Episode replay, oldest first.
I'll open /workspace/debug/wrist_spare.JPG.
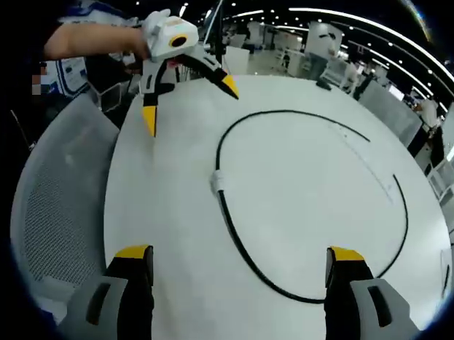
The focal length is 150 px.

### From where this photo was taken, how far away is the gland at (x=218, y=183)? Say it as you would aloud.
Twenty-three centimetres

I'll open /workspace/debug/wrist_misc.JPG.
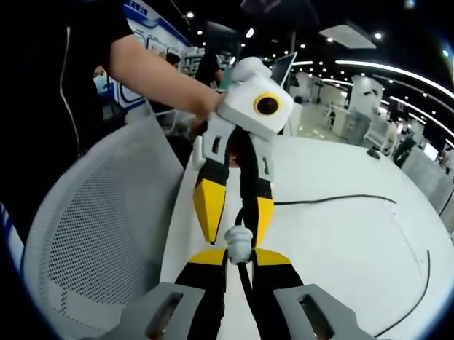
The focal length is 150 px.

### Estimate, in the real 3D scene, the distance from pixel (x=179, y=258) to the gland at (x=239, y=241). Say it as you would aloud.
Fourteen centimetres

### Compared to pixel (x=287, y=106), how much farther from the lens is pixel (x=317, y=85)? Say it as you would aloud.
Four hundred fifteen centimetres

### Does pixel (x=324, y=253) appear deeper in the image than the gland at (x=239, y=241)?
Yes

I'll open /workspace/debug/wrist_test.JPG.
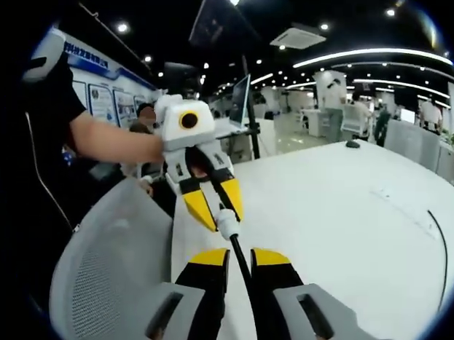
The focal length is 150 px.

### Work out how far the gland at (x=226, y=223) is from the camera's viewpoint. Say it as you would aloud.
Fourteen centimetres

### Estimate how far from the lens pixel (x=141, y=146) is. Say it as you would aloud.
Twenty-eight centimetres

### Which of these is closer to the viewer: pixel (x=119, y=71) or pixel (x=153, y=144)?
Pixel (x=153, y=144)

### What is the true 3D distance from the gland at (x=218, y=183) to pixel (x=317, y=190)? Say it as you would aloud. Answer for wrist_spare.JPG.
Sixteen centimetres

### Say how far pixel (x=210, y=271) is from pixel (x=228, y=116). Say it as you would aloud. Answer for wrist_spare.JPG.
Thirty-two centimetres

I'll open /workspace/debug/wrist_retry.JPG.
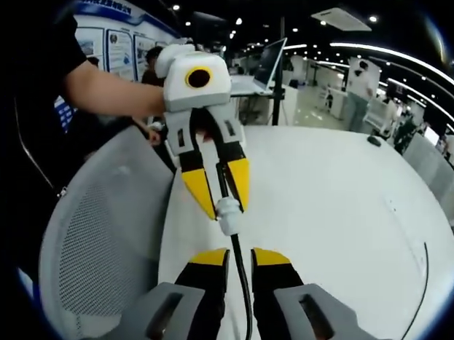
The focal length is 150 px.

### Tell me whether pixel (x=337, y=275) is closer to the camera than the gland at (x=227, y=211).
No

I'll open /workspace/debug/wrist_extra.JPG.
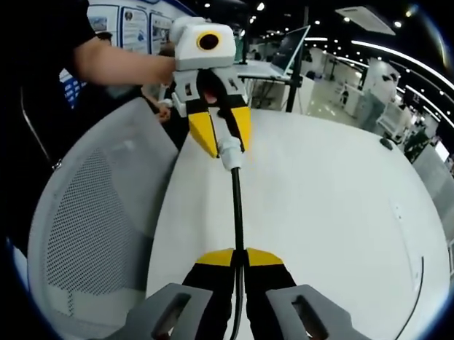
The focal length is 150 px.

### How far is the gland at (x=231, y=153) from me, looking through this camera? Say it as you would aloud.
Thirteen centimetres

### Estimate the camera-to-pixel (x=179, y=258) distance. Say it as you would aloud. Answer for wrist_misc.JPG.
Twenty centimetres

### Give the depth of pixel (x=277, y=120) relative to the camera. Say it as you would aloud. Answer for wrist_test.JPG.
Five hundred five centimetres

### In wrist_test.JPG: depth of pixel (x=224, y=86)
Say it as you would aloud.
Four hundred eighty-four centimetres

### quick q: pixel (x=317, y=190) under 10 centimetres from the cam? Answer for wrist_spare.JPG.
No

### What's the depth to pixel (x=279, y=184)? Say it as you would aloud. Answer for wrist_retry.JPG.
Thirty-four centimetres

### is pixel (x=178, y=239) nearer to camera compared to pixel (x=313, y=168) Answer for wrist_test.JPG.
Yes

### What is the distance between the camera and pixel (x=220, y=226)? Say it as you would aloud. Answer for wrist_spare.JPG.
Nineteen centimetres

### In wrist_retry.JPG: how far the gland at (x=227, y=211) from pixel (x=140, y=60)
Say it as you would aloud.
Two hundred ninety-nine centimetres

